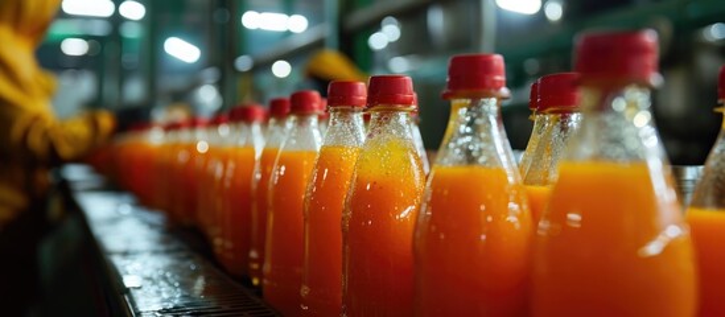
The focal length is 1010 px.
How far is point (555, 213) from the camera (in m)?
0.548
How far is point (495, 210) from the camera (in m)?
0.580
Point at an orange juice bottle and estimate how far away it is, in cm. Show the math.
Position in the image: (263, 182)
Endpoints: (252, 284), (279, 98)
Size in the image = √((279 − 252)² + (284 − 98)²) = 188 px
Real size ≈ 16.6 cm
Depth = focal length × real size / size in the image = 1010 × 16.6 / 188 = 89.2 cm
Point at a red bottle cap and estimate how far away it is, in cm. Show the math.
Position in the image: (618, 57)
Endpoints: (575, 56), (658, 58)
Size in the image = √((658 − 575)² + (58 − 56)²) = 83 px
Real size ≈ 4.2 cm
Depth = focal length × real size / size in the image = 1010 × 4.2 / 83 = 51.1 cm
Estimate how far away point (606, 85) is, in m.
0.525
